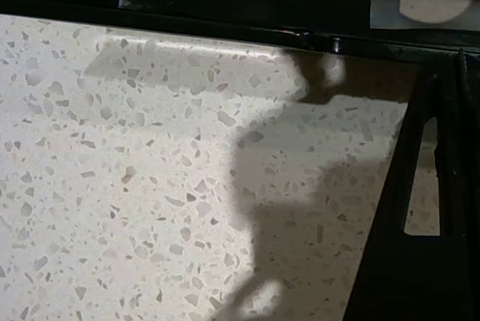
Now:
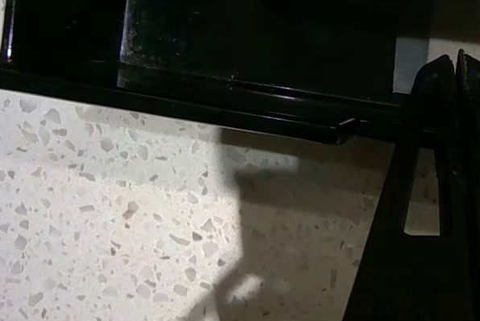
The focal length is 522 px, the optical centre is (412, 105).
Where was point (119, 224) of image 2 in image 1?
[118, 188]
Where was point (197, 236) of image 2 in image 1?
[191, 197]
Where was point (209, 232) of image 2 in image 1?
[203, 192]
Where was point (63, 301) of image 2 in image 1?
[65, 264]
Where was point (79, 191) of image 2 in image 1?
[81, 159]
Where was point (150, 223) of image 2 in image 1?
[147, 186]
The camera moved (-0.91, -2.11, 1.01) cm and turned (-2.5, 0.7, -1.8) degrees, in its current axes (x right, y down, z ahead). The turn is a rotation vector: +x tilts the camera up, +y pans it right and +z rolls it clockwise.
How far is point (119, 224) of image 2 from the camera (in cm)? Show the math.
In image 1: (118, 188)
Lens distortion: small
Corrected for the turn = (118, 188) rotated by (2.5, -0.7, 1.8) degrees = (109, 156)
Parallax in y = 156 - 224 = -68 px
Pixels from centre = 156 - 105 = 51 px
Depth = (focal length * move down - pixels from centre * move ahead) / parallax = (522 * (-2.11) - 51 * 1.01) / (-68) = (-1101.42 - 51.51) / (-68) = -1152.93 / (-68) = 17.0 cm
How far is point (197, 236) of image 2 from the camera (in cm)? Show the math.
In image 1: (191, 197)
Lens distortion: small
Corrected for the turn = (191, 197) rotated by (2.5, -0.7, 1.8) degrees = (182, 167)
Parallax in y = 167 - 236 = -69 px
Pixels from centre = 167 - 105 = 62 px
Depth = (focal length * move down - pixels from centre * move ahead) / parallax = (522 * (-2.11) - 62 * 1.01) / (-69) = (-1101.42 - 62.62) / (-69) = -1164.04 / (-69) = 16.9 cm
